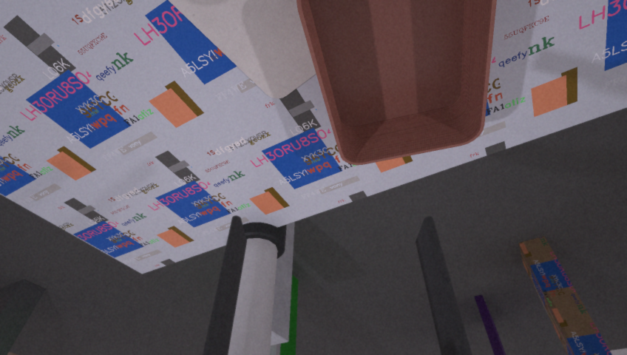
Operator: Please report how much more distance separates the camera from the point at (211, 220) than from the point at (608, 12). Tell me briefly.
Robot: Close to 23.0 cm.
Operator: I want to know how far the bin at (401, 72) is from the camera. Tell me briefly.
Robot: Roughly 36.6 cm.
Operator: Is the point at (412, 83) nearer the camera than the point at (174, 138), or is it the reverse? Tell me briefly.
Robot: The point at (412, 83) is nearer.
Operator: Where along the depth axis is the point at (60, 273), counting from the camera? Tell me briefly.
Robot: Roughly 229.5 cm.
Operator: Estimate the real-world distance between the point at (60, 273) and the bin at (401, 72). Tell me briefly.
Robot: About 273.5 cm, straight-line.
